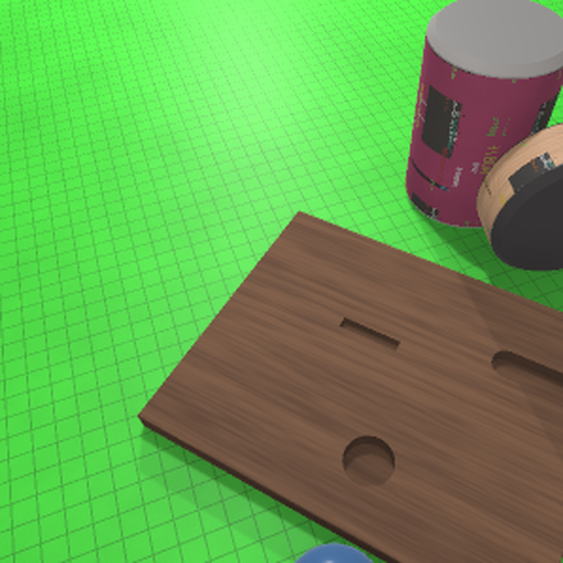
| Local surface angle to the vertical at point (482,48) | 90 deg |
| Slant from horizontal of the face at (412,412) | 0 deg |
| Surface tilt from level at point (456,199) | 90 deg |
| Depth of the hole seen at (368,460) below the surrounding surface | 0.4 inches |
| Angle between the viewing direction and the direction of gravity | 38 deg |
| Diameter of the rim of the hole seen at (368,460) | 0.9 inches |
